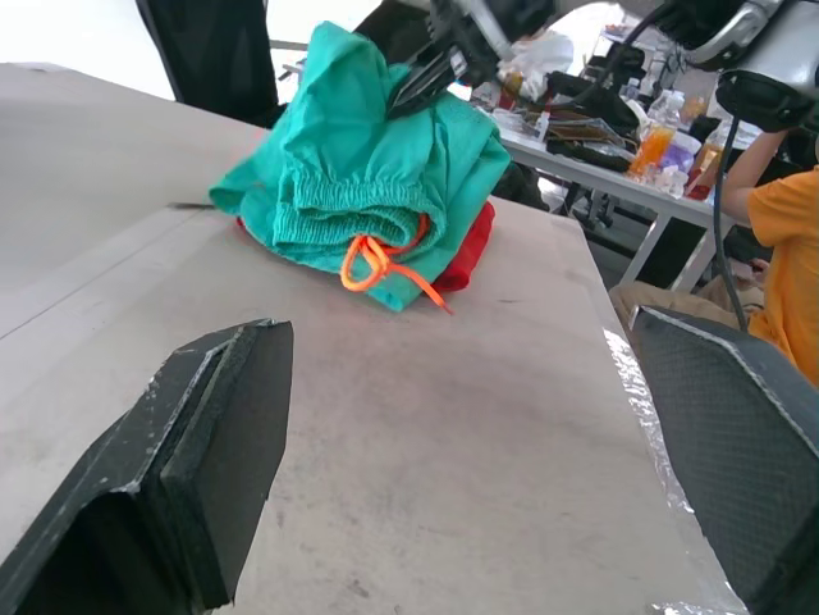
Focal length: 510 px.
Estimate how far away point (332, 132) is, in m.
0.325
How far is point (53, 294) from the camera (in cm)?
27.0
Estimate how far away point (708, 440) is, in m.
0.076
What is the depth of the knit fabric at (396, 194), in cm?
34.3
